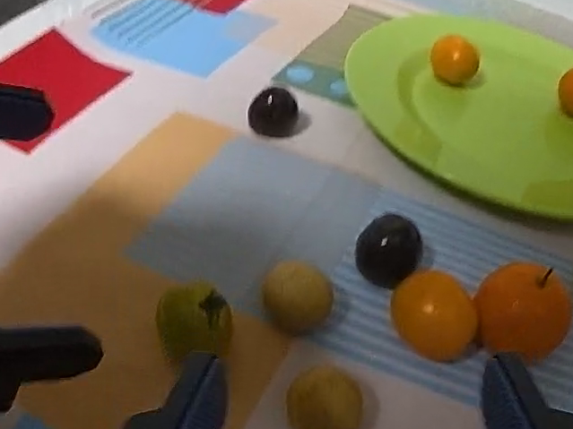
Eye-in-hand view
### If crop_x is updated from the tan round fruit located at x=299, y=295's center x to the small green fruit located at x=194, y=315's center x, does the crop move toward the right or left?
Left.

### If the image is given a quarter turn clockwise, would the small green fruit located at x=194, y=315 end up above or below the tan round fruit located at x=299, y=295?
Above.

